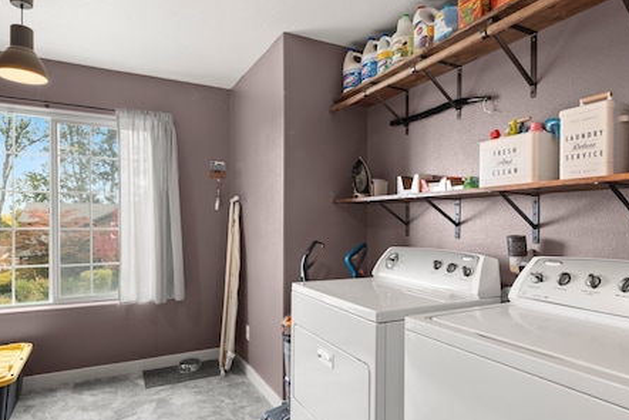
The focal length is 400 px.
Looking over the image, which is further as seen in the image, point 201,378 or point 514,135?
point 201,378

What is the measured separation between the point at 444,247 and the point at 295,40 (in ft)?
5.21

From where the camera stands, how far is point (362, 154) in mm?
2793

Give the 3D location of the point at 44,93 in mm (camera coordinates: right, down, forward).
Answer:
(-1999, -857, 3030)

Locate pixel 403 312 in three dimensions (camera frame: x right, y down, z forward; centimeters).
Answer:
(32, 37, 139)

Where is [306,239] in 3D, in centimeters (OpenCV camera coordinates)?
(-5, 20, 259)

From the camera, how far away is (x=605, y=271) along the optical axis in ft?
4.05

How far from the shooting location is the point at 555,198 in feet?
5.38

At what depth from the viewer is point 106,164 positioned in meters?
3.29

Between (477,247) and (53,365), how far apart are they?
312cm

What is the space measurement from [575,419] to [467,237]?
4.27 ft

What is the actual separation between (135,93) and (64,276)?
5.17 ft

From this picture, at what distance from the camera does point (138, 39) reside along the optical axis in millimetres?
2701

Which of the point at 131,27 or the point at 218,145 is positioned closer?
the point at 131,27

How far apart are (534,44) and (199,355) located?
3262 mm

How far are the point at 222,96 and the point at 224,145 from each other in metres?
0.45

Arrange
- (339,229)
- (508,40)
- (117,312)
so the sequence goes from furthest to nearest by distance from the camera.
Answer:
(117,312), (339,229), (508,40)

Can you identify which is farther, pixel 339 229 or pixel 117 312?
pixel 117 312

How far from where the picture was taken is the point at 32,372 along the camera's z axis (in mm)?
2904

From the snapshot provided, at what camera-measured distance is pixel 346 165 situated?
273cm

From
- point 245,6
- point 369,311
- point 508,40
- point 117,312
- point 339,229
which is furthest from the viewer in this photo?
point 117,312

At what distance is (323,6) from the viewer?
2263 mm

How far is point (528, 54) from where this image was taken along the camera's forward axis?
1.77m
